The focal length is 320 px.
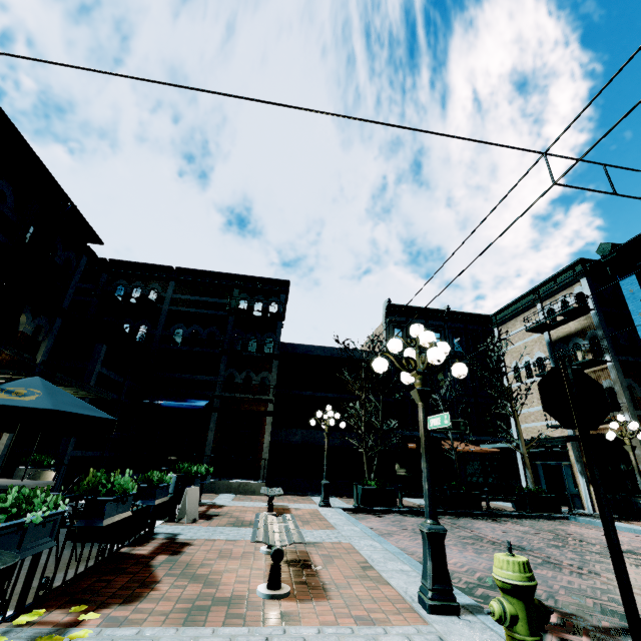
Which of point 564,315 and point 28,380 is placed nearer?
point 28,380

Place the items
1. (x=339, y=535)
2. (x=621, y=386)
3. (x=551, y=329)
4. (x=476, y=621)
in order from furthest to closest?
(x=551, y=329) > (x=621, y=386) > (x=339, y=535) > (x=476, y=621)

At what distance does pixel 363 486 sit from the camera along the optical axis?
42.5 feet

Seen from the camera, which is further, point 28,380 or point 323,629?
point 28,380

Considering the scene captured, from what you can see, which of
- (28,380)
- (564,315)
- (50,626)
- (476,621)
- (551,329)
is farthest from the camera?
(551,329)

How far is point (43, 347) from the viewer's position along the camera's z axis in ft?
37.7

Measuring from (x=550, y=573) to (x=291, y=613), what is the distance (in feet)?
17.5

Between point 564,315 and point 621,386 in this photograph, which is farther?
point 564,315

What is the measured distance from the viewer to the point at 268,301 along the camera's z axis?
2095 centimetres

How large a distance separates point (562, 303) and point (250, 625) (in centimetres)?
1875

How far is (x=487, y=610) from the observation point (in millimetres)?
2275

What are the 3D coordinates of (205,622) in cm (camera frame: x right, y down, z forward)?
(-118, 311, 330)

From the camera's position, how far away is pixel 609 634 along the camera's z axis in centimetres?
376

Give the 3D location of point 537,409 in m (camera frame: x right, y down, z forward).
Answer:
(12.71, 5.19, 18.78)

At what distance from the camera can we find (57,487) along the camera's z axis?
37.6ft

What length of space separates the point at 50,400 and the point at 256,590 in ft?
12.6

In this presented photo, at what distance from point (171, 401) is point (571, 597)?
52.9 feet

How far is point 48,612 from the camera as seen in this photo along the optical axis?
3.33 metres

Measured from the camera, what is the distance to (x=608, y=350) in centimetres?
1494

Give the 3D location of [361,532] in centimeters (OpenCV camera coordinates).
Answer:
(100, 520, 787)

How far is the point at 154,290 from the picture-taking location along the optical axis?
18703 millimetres

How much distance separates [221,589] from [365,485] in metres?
9.92

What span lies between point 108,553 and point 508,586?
5.56 metres
